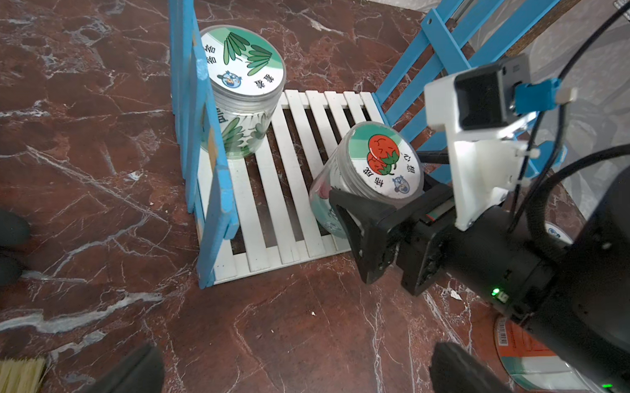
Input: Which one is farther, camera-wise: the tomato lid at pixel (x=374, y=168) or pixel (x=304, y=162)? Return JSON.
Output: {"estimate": "pixel (x=304, y=162)"}
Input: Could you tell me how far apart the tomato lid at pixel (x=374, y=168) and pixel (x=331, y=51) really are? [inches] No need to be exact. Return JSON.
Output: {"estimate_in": 12}
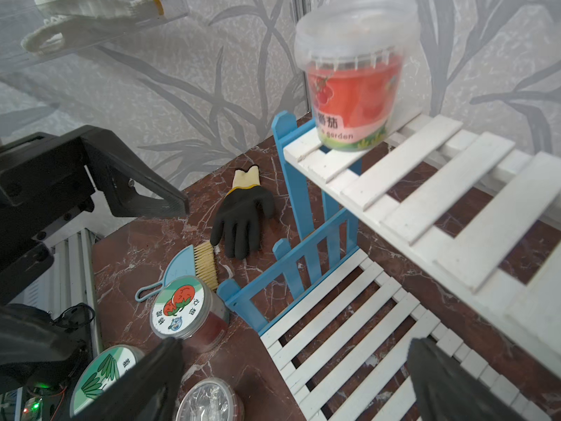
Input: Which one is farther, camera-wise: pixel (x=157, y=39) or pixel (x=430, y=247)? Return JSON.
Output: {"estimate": "pixel (x=157, y=39)"}
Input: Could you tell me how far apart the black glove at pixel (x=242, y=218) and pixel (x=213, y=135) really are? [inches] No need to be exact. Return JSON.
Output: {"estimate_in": 12}
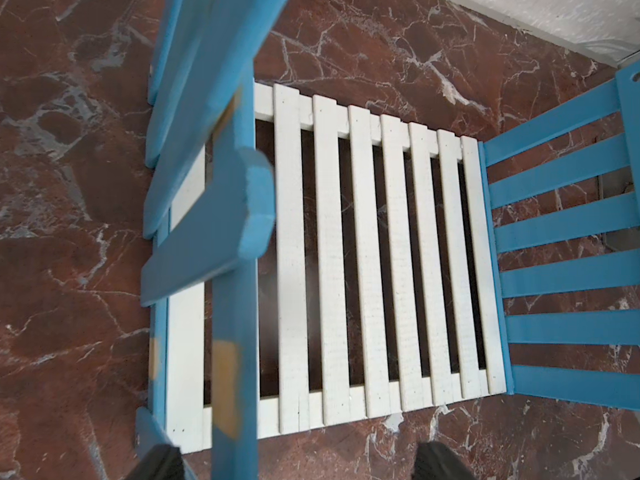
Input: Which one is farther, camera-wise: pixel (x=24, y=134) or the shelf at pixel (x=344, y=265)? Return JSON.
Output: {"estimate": "shelf at pixel (x=344, y=265)"}
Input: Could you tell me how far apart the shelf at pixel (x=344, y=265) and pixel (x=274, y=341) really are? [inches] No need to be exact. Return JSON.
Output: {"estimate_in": 3}
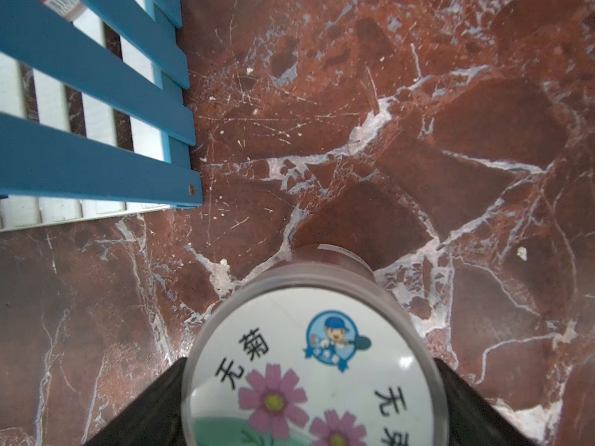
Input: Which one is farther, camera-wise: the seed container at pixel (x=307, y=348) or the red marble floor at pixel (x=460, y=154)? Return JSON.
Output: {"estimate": "red marble floor"}
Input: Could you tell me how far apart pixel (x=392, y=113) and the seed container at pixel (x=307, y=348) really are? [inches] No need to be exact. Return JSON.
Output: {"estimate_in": 5}
